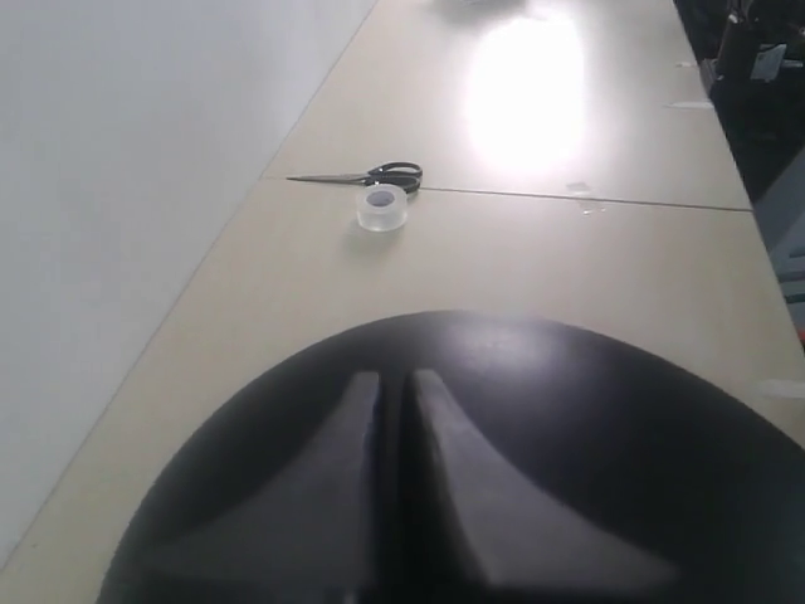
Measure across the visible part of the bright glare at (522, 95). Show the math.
Real span ~ 19.5 cm
Edge pixels: (467, 95), (581, 95)
Apparent span = 581 - 467 = 114 px
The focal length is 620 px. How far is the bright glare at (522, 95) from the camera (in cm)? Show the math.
Depth = focal length * real span / apparent span = 620 * 19.5 / 114 = 106.1 cm
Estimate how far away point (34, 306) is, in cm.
55.1
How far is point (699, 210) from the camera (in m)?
0.816
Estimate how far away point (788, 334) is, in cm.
66.2
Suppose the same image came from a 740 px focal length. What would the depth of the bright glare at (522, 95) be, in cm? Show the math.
Depth = focal length * real span / apparent span = 740 * 19.5 / 114 = 126.6 cm
